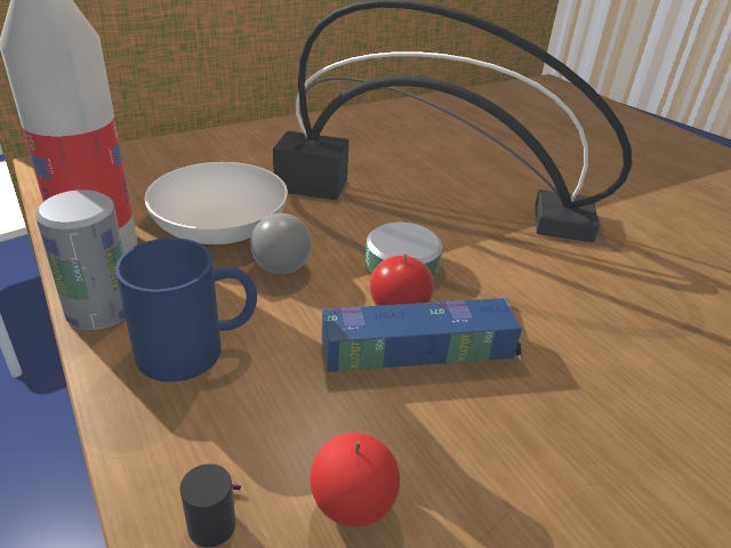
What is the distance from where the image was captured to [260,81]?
40.57 inches

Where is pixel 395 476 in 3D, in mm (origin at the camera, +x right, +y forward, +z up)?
(21, 417, -139)

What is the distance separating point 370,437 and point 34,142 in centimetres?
43.2

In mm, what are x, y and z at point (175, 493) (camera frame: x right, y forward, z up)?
(-140, 442, -162)

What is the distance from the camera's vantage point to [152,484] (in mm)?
447

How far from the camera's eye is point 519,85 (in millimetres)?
1256

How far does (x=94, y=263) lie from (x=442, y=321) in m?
0.320

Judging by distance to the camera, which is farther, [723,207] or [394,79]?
[723,207]

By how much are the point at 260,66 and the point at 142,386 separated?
66.5cm

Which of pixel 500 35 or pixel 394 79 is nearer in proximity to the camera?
pixel 500 35

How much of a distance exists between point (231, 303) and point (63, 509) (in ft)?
3.475

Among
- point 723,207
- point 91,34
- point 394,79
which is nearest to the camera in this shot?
point 91,34

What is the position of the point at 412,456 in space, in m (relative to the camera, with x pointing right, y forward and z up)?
(0.038, 0.485, -0.145)

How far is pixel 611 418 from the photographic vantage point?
1.749 ft

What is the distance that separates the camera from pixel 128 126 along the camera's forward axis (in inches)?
37.56

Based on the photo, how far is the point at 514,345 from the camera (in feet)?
1.887

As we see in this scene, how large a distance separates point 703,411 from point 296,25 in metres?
0.819

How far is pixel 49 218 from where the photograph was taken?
511 millimetres

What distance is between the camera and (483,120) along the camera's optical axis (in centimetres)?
108.6

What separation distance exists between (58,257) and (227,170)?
1.004ft

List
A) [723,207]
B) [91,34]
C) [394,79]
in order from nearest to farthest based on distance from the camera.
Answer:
[91,34], [394,79], [723,207]

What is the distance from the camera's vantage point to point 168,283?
0.560 meters
